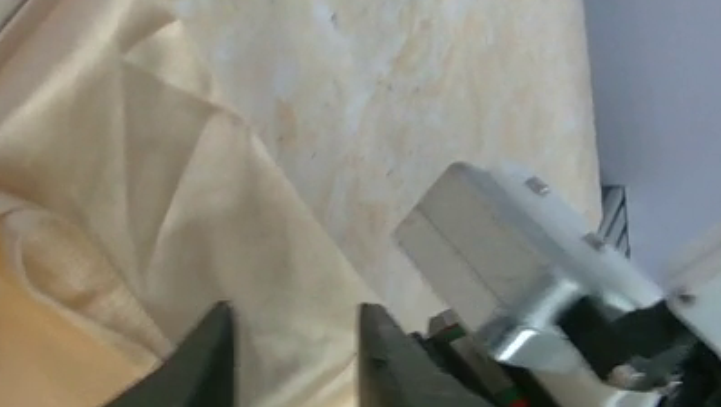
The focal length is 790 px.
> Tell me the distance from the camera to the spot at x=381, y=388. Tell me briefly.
Close to 10.5 cm.
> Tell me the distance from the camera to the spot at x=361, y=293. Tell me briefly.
Close to 35.5 cm.
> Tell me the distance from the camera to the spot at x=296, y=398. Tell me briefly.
Close to 32.0 cm.
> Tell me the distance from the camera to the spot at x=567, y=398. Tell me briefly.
Close to 20.3 cm.
